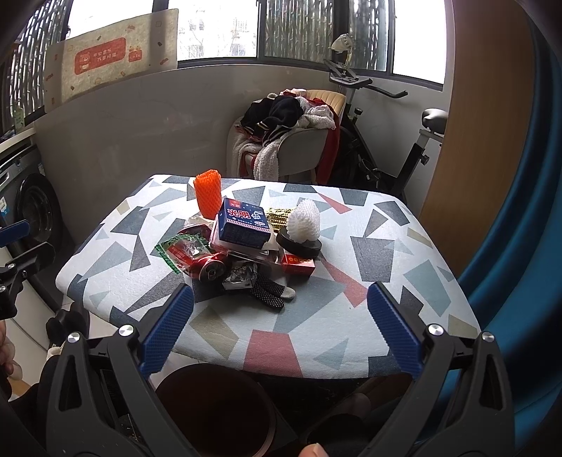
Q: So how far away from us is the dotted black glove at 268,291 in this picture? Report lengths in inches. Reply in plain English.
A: Its depth is about 14.1 inches.
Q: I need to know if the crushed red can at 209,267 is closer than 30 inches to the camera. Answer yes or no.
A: Yes.
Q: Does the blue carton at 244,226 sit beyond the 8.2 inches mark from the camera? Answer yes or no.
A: Yes.
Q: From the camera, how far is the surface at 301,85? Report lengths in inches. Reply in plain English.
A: 53.5 inches.
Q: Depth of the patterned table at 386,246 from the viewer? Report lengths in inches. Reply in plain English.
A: That's 18.7 inches.
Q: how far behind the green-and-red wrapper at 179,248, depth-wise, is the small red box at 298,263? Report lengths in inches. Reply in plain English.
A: That's about 2.2 inches.
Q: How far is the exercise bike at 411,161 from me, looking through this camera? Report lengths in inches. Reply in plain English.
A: Depth: 37.2 inches.
